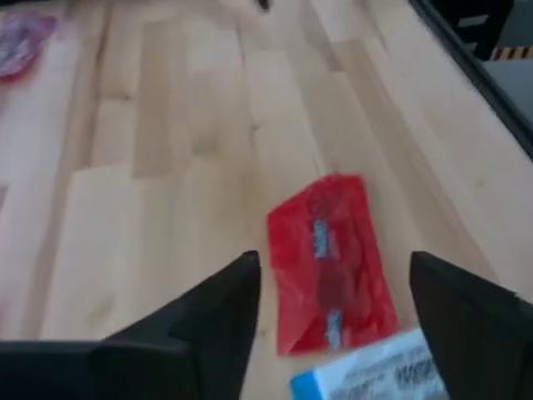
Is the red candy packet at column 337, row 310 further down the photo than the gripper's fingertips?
yes

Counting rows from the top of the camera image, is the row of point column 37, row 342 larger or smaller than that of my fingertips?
larger

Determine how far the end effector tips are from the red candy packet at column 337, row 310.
0.085 metres

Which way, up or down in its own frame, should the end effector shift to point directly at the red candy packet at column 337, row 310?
down

